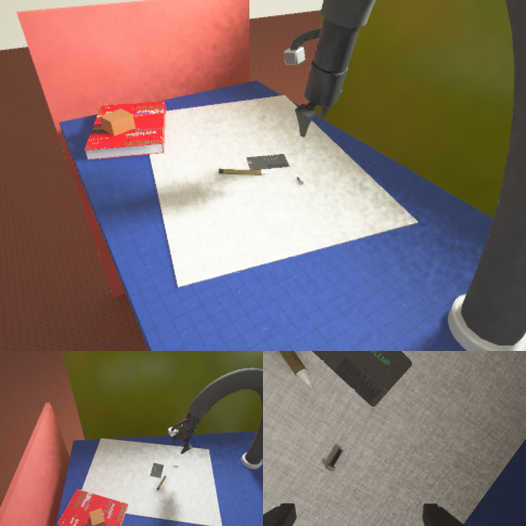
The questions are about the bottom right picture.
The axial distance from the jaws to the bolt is 0.10 m.
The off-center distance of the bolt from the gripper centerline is 0.03 m to the left.
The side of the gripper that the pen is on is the left.
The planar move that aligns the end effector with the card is 0.01 m to the left and 0.07 m up.
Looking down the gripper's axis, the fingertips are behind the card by 0.13 m.
